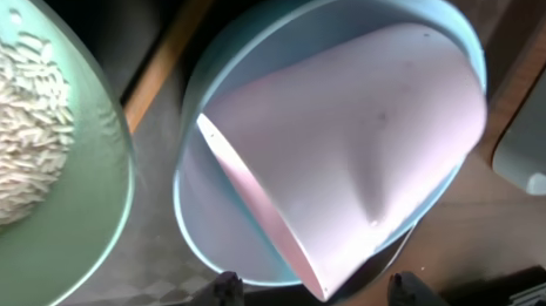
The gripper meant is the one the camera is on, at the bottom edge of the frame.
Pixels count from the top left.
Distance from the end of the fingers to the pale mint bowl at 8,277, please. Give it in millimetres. 92 mm away.
